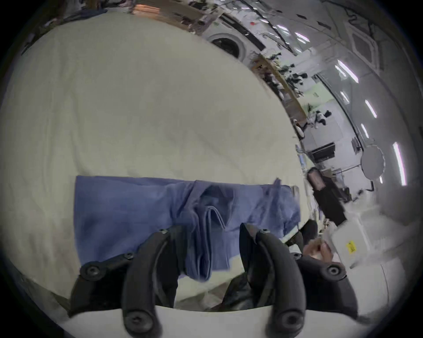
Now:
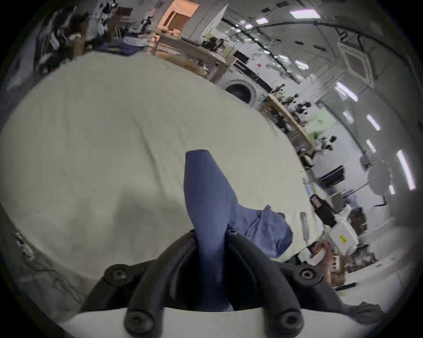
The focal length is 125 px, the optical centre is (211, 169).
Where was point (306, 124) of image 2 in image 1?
[300, 95]
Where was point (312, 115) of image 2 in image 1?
[308, 87]
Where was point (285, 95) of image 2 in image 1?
[280, 64]
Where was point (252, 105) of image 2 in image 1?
[242, 60]
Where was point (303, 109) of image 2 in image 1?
[299, 79]
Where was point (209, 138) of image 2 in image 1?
[156, 71]
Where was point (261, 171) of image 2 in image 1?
[241, 123]
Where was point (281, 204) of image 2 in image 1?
[269, 173]
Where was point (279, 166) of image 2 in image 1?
[269, 125]
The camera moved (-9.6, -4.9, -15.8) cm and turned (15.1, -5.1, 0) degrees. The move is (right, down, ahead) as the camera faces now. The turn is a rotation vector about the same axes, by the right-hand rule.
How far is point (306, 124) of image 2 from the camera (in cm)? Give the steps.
Same point in image 1: (300, 95)
Lens distortion: too large to triangulate
Estimated depth ≈ 361.1 cm
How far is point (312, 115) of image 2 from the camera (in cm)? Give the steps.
Same point in image 1: (308, 87)
Lens distortion: too large to triangulate
Estimated depth ≈ 398.0 cm
